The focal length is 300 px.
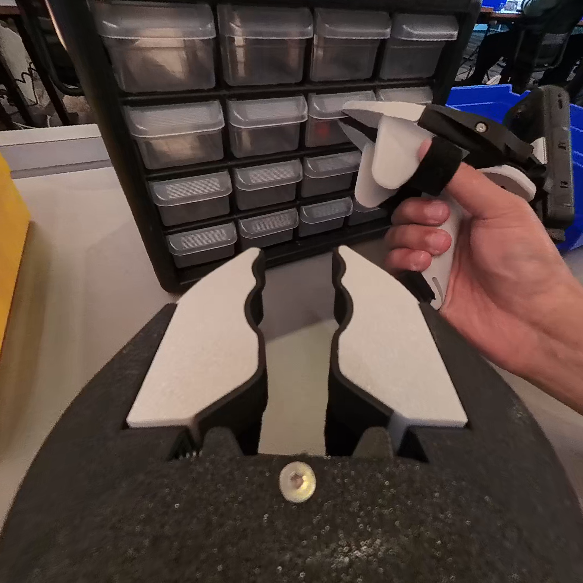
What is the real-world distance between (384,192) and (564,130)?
136 mm

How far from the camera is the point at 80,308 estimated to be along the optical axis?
0.264 metres

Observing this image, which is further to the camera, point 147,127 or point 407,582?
point 147,127

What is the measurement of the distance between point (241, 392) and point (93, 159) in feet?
1.677

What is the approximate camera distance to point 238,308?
0.092 meters

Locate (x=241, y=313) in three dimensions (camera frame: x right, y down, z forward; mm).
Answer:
(-14, 6, 90)

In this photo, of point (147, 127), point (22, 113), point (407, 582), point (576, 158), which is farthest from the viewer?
point (22, 113)

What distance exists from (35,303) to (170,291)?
115mm

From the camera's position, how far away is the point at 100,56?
142mm

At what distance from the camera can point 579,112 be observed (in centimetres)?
40.1

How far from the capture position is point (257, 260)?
0.378ft

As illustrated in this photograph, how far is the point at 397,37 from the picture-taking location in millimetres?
194

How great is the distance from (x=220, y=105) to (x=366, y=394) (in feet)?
0.644

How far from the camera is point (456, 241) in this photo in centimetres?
20.5

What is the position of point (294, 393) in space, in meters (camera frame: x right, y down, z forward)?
(0.003, 0.072, 0.222)

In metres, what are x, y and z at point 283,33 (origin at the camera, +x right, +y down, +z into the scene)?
(-0.004, -0.150, 0.164)

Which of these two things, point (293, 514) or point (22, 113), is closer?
point (293, 514)

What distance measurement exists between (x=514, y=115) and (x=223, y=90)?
23.1cm

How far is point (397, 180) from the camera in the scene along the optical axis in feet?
0.637

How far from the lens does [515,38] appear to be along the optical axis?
8.671ft

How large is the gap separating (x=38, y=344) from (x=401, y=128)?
1.015ft

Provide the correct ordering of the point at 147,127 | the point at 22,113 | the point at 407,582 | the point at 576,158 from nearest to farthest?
the point at 407,582 → the point at 147,127 → the point at 576,158 → the point at 22,113
